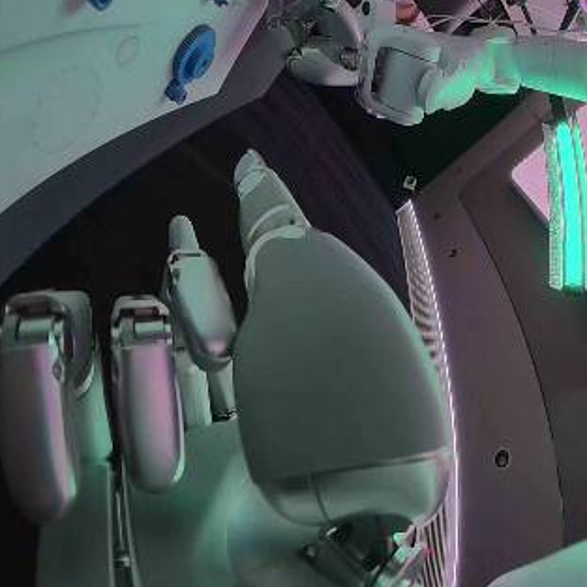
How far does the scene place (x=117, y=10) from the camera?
9.5cm

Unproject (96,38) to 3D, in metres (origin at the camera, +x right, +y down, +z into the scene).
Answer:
(-0.126, -0.138, 0.098)

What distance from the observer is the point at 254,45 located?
0.361m

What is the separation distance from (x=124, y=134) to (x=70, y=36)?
14.8 centimetres

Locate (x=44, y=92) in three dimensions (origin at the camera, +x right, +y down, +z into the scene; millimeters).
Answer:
(-157, -104, 87)

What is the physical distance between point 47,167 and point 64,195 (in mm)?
56

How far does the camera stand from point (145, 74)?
174 millimetres

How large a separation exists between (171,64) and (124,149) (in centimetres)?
10.3

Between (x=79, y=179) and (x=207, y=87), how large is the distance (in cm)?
23.0

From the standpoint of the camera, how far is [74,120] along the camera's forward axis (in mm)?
131

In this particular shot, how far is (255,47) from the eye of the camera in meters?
0.374

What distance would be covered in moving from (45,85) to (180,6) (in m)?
0.128

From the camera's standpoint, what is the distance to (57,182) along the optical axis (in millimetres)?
157

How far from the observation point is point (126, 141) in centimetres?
23.3

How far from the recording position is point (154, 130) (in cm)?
27.9

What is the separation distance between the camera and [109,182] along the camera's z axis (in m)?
0.256

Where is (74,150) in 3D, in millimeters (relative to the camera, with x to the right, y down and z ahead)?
(-192, -101, 153)
